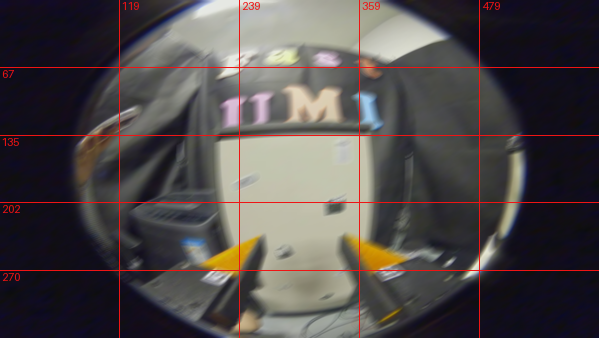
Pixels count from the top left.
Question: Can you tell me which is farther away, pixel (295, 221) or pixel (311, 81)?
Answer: Pixel (311, 81)

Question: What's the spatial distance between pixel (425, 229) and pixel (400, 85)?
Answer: 1.334 meters

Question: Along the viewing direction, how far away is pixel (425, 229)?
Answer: 0.792 meters

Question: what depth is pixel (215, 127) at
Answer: 0.766 meters

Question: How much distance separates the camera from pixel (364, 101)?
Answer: 0.861 meters

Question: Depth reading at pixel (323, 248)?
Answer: 0.317 meters

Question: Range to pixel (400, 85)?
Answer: 0.866 meters

